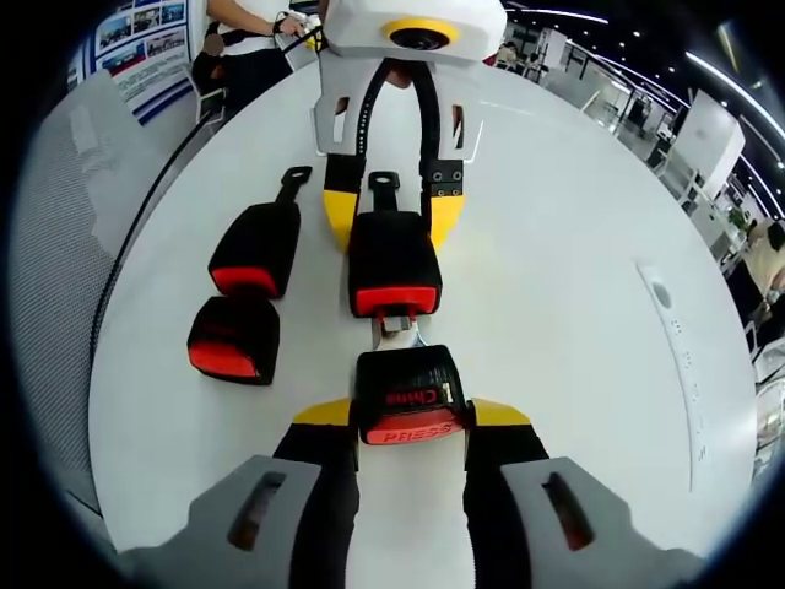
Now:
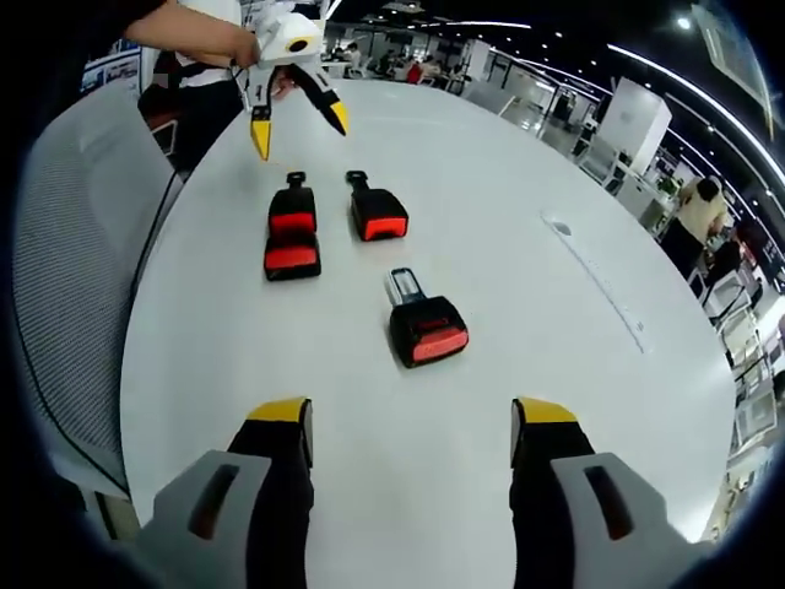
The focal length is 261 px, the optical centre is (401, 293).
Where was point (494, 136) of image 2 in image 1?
[581, 136]
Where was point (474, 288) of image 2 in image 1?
hidden
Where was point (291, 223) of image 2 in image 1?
[233, 285]
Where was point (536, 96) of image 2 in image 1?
[612, 96]
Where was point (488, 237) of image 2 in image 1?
[575, 316]
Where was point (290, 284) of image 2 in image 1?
[231, 388]
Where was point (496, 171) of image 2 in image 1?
[588, 186]
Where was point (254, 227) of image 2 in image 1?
hidden
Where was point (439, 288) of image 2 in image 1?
hidden
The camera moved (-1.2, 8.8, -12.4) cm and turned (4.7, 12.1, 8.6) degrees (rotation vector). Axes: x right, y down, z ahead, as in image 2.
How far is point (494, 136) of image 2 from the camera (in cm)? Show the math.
Same point in image 1: (581, 136)
Lens distortion: too large to triangulate
Depth by eye ~ 67.6 cm
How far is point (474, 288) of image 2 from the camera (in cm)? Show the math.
Same point in image 1: hidden, so can't triangulate
Depth by eye ~ 25.4 cm
